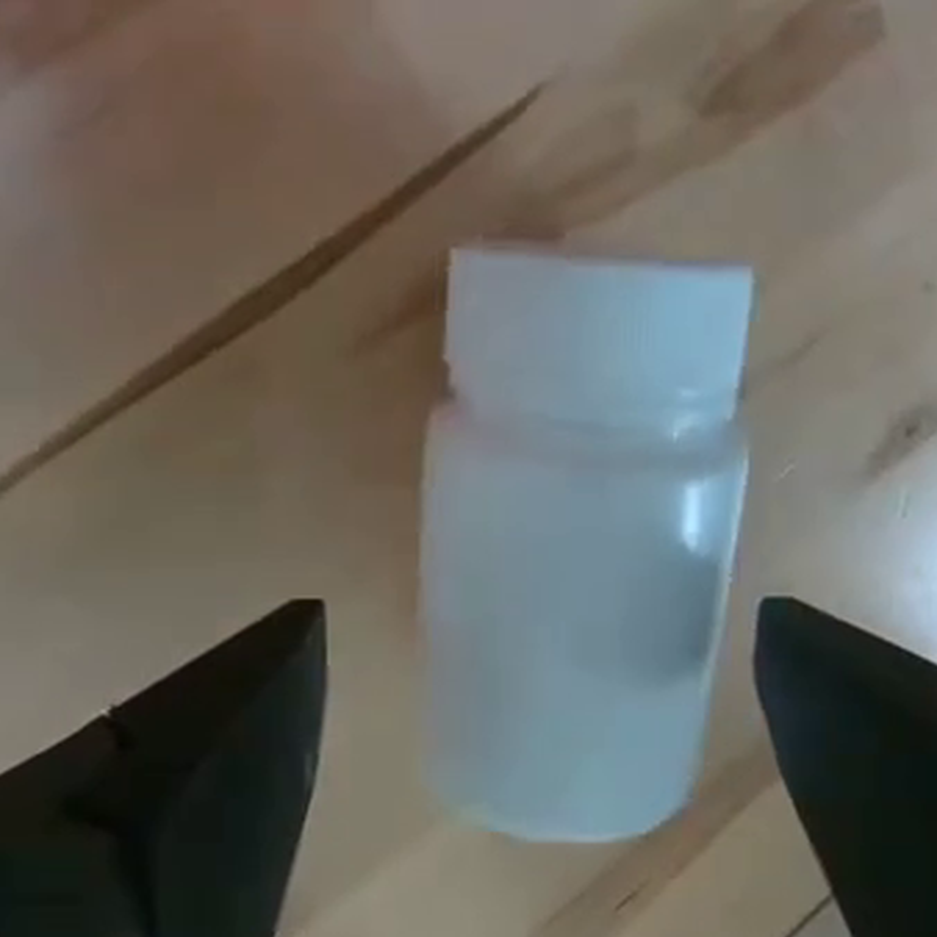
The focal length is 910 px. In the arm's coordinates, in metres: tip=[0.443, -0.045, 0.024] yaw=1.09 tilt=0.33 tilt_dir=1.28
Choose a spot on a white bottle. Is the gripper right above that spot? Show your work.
White bottle: at (583, 555)
Where the gripper would land: (563, 647)
Gap right in the picture ≈ 0.000 m
Gap up in the picture ≈ 0.013 m
Picture right, in the arm's axes = (cos(yaw), sin(yaw)) = (cos(1.09), sin(1.09)) = (0.462, 0.887)
Picture up, in the arm's axes = (-sin(yaw), cos(yaw)) = (-0.887, 0.462)
Move = gap right · picture right + gap up · picture up = 0.000 · (0.462, 0.887) + 0.013 · (-0.887, 0.462) = (-0.012, 0.006) m
Target = tip + move = (0.443, -0.045) + (-0.012, 0.006) = (0.431, -0.039) m
Distance to move = √((-0.012)² + 0.006²) = 0.013 m
Lined up (within 0.02 m)? 0.013 < 0.02, so yes
